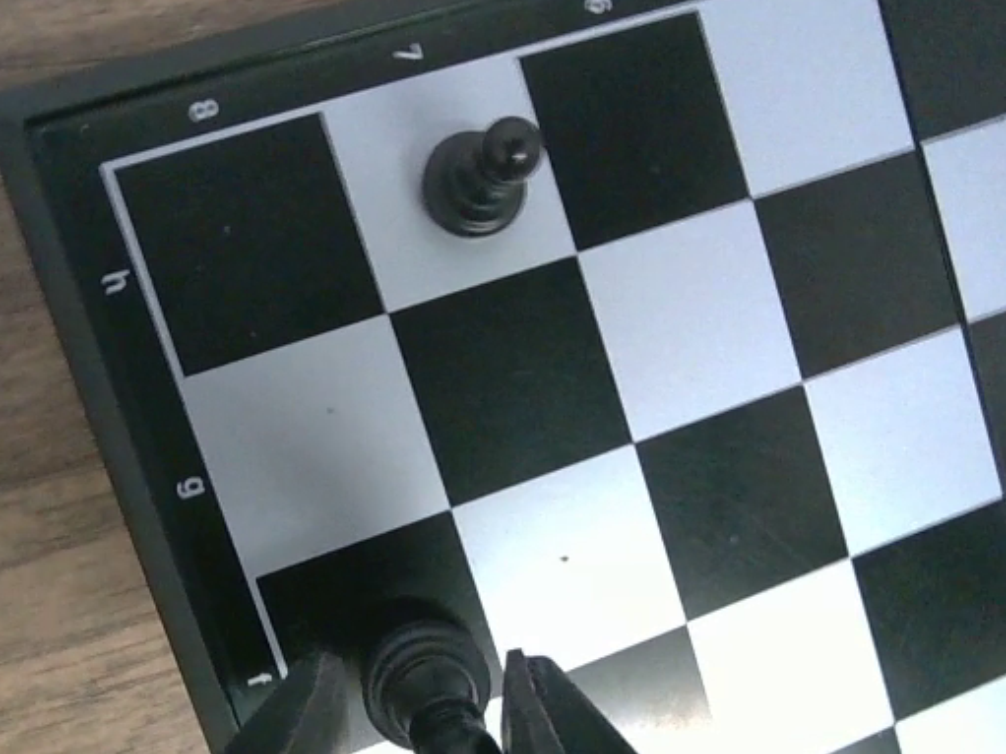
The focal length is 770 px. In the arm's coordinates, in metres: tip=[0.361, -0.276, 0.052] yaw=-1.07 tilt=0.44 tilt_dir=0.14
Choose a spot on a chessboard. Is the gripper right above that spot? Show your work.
Chessboard: at (691, 430)
Spot straight below the gripper: (416, 681)
Offset right in the picture ≈ 0.048 m
Offset up in the picture ≈ 0.032 m
Picture right, in the arm's axes = (cos(yaw), sin(yaw)) = (cos(-1.07), sin(-1.07)) = (0.480, -0.877)
Picture up, in the arm's axes = (-sin(yaw), cos(yaw)) = (0.877, 0.480)
Move = offset right × picture right + offset up × picture up = 0.048 × (0.480, -0.877) + 0.032 × (0.877, 0.480) = (0.051, -0.027) m
New position = tip + move = (0.361, -0.276) + (0.051, -0.027) = (0.412, -0.303) m
Distance to move = √(0.051² + (-0.027)²) = 0.058 m
Lined up (within 0.02 m)? 0.058 ≥ 0.02, so no
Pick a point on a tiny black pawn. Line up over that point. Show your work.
Tiny black pawn: at (477, 174)
Spot straight below the gripper: (416, 681)
Offset right in the picture ≈ 0.010 m
Offset up in the picture ≈ 0.068 m
Picture right, in the arm's axes = (cos(yaw), sin(yaw)) = (cos(-1.07), sin(-1.07)) = (0.480, -0.877)
Picture up, in the arm's axes = (-sin(yaw), cos(yaw)) = (0.877, 0.480)
Move = offset right × picture right + offset up × picture up = 0.010 × (0.480, -0.877) + 0.068 × (0.877, 0.480) = (0.064, 0.024) m
New position = tip + move = (0.361, -0.276) + (0.064, 0.024) = (0.425, -0.252) m
Distance to move = √(0.064² + 0.024²) = 0.068 m
Lined up before the move (within 0.02 m)? 0.068 ≥ 0.02, so no
